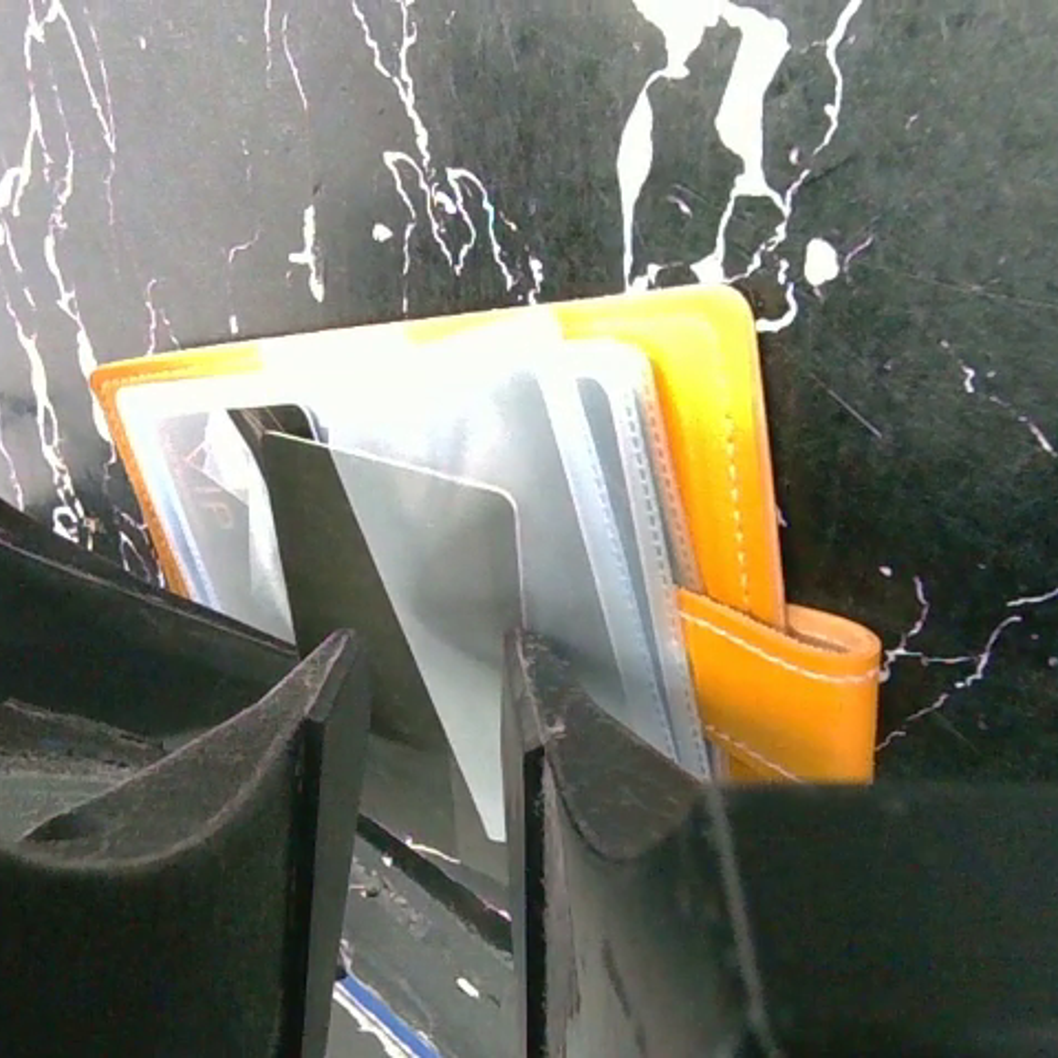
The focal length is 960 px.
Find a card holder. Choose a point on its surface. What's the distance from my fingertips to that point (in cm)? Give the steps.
Where the fingertips would meet: at (429, 652), depth ≈ 14.9 cm
Card holder: at (785, 684), depth ≈ 11.9 cm
Ahead = object depth − fingertip depth = 11.9 − 14.9 = -3.0 cm
Right of the fingertips ≈ 4.6 cm
Down from the fingertips ≈ 0.1 cm
Distance = √(ahead² + right² + down²) = √((-3.0)² + 4.6² + 0.1²) = 5.5 cm
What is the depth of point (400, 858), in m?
0.233
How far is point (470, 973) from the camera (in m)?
0.230
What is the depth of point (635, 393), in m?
0.121
